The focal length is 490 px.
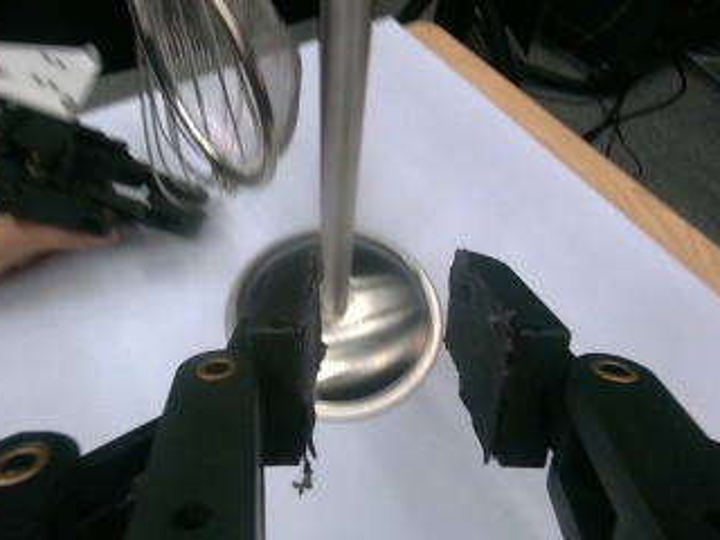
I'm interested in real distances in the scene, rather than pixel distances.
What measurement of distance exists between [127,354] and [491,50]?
137.3 centimetres

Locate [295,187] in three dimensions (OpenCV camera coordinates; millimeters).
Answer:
(-53, -68, 403)

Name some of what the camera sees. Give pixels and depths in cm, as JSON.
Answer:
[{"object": "polished steel utensil stand", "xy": [345, 145], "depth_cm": 20.4}]

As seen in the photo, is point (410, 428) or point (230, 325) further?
point (230, 325)

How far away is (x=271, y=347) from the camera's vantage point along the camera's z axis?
0.072m

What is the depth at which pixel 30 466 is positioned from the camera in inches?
2.08

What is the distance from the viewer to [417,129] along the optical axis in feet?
1.479

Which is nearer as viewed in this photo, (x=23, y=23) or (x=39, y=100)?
(x=39, y=100)

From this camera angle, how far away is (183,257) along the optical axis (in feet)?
1.173

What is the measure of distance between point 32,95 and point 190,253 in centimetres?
15.1

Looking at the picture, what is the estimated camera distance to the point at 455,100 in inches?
18.75

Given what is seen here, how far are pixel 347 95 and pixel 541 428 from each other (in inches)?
5.67

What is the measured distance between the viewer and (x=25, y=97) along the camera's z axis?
0.230 m

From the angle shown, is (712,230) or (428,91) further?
(712,230)

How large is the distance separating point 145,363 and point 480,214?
0.273 m

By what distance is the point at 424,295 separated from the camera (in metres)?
0.350

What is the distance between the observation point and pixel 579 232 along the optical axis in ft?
1.301

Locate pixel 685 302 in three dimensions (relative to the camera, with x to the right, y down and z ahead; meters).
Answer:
(0.237, 0.024, 0.367)
